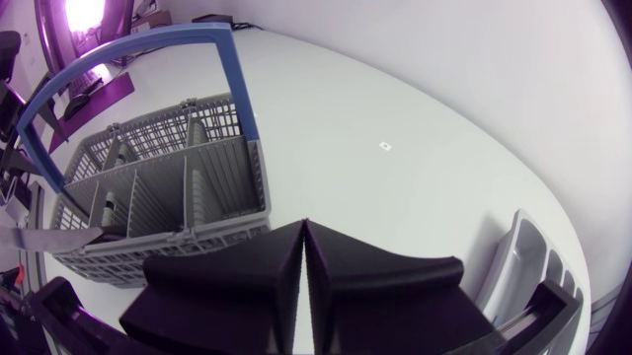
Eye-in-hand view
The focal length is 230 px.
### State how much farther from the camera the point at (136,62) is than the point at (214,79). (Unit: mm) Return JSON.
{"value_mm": 149}

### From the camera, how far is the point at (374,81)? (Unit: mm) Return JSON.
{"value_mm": 493}

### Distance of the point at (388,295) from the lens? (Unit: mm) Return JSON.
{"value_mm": 40}

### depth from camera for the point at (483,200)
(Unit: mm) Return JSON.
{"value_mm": 279}

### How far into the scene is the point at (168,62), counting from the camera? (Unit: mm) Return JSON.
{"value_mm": 582}

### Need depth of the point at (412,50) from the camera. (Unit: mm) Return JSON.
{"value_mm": 456}

